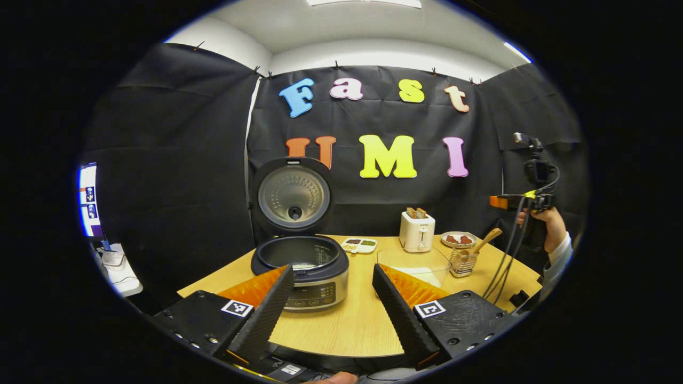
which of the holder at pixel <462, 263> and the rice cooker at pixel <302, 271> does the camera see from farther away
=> The holder.
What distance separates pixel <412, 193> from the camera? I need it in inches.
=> 35.9 in.
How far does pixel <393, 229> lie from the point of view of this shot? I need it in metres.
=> 0.934 m.
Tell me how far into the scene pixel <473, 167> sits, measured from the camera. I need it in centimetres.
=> 82.0 cm.
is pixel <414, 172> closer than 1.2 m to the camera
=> Yes.
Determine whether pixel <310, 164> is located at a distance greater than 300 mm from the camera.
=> Yes.
